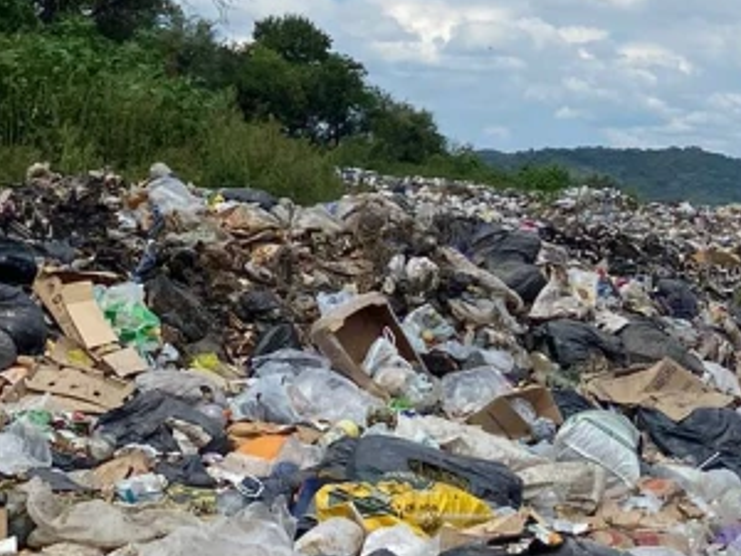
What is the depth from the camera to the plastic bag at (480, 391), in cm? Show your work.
Opposite edges: (441, 408), (501, 371)
Real span parallel to the image plane ≈ 32.1 cm
Span in pixels = √((501 - 441)² + (408 - 371)²) = 70 px
Focal length ≈ 1670 px
Depth = focal length × real span / span in pixels = 1670 × 32.1 / 70 = 765.8 cm
